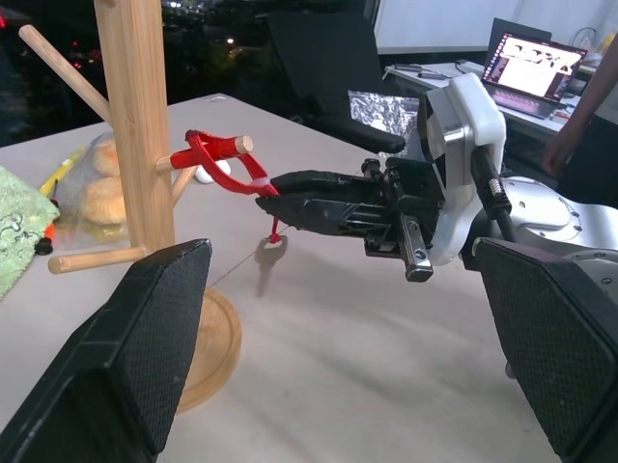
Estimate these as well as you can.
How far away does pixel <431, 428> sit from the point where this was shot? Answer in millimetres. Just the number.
296

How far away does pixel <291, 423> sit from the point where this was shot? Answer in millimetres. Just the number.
286

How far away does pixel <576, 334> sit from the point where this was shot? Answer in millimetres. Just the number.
64

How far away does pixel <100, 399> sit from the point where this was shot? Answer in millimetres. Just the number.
58

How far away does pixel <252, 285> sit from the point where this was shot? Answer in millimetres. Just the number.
397

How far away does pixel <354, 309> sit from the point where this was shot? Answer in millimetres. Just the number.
391

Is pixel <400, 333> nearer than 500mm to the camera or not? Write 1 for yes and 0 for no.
1

